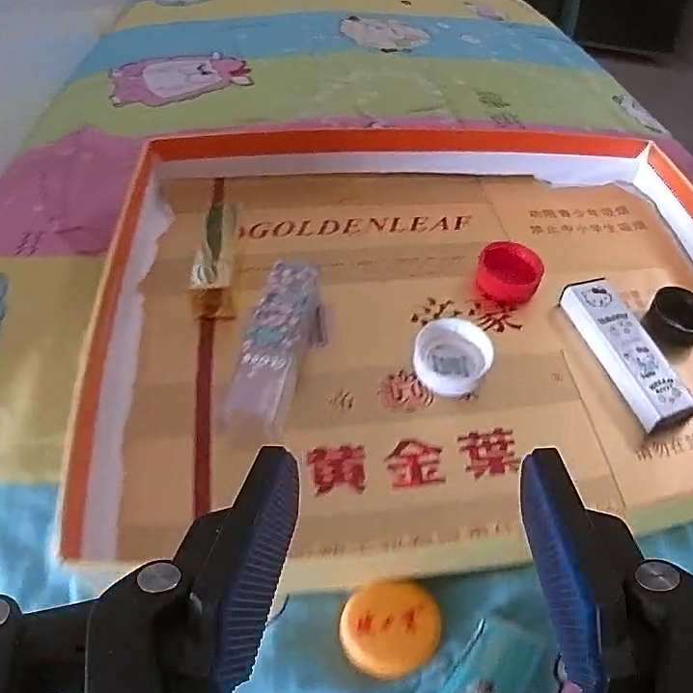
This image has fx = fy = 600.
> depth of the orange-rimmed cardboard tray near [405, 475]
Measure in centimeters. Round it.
20 cm
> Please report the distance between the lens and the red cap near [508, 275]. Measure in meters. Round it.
0.28 m
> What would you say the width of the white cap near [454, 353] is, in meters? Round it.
0.03 m
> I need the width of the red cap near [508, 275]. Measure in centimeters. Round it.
3 cm
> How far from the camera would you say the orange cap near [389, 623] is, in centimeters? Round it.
16 cm
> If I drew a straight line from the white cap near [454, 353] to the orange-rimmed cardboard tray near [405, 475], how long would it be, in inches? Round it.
2 in
